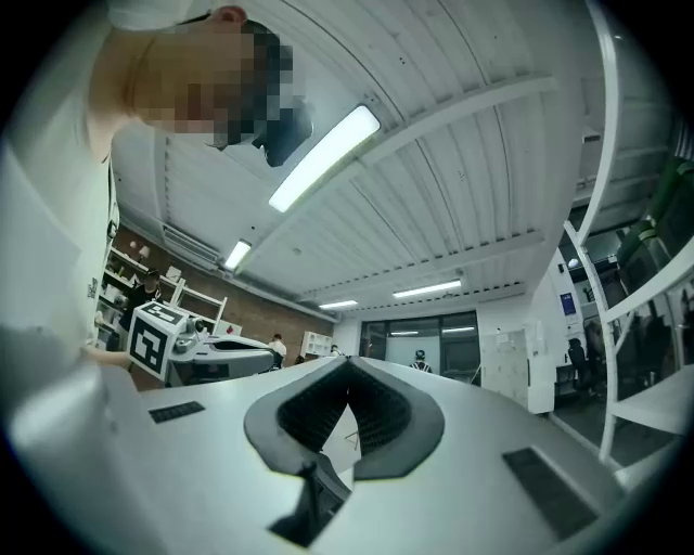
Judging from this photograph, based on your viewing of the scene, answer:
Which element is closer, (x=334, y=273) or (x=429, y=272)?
(x=429, y=272)

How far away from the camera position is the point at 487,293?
10.279ft

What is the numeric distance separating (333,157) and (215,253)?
3.285m

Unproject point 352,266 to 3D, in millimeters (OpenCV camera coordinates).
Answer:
(103, -209, 3068)

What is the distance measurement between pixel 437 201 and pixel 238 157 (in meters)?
2.195

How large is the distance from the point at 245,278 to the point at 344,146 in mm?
3978

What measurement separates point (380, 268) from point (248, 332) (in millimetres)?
3632

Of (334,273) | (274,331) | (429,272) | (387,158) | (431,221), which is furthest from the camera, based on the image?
(274,331)

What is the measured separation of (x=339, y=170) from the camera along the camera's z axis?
49.85 inches

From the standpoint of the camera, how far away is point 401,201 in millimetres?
1658

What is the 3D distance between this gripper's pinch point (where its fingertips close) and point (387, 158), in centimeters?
165.6

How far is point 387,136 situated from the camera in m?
1.014

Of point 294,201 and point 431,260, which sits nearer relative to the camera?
point 294,201

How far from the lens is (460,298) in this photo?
3580 mm

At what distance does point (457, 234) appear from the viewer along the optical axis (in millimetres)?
1932

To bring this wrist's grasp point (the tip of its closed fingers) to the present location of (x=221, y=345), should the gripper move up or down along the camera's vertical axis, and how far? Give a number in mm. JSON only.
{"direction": "down", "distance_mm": 47}

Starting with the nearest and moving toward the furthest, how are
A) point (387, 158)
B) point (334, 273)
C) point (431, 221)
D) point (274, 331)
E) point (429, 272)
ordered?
point (387, 158) → point (431, 221) → point (429, 272) → point (334, 273) → point (274, 331)

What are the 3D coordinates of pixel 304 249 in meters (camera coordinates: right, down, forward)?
(-0.750, -0.475, 2.773)

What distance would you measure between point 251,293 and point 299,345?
214.8 centimetres

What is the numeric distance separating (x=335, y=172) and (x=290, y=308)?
4.394m

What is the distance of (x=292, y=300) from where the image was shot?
4779 mm

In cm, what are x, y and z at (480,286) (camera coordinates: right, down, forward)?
(296.4, 21.1, 306.2)

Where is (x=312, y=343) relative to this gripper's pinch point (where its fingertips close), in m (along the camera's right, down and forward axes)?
(-1.081, 2.022, 4.797)

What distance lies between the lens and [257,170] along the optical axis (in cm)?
146.5

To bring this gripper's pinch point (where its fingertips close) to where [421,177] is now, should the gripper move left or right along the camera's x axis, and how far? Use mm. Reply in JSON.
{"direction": "right", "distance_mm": 720}

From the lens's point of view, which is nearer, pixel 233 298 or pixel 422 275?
pixel 422 275

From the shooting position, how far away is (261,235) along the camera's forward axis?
99.10 inches
